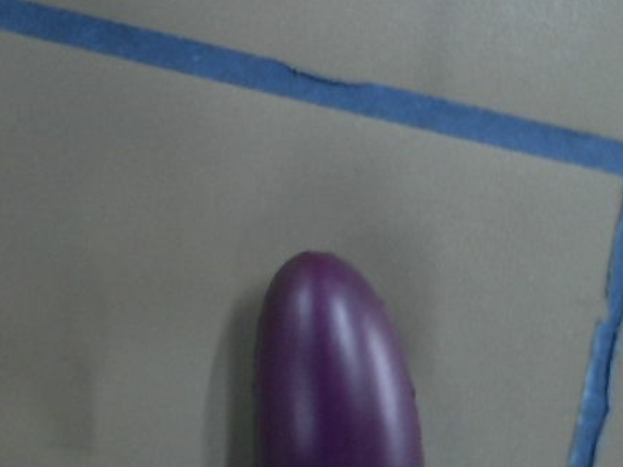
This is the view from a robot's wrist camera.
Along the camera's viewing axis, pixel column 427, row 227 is 19.6 cm out.
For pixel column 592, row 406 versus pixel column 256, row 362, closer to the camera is pixel column 256, row 362.
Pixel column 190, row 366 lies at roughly 18.8 cm from the camera.
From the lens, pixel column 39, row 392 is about 18.3 cm away.
